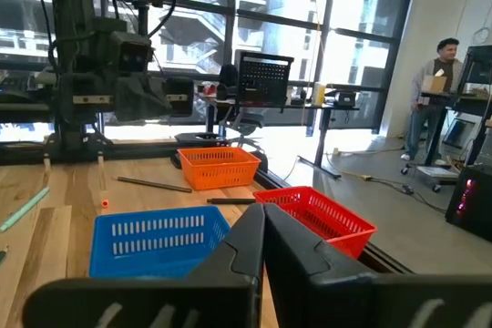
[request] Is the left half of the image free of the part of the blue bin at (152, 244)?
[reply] no
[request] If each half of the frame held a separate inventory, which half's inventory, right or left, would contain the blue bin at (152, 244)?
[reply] left
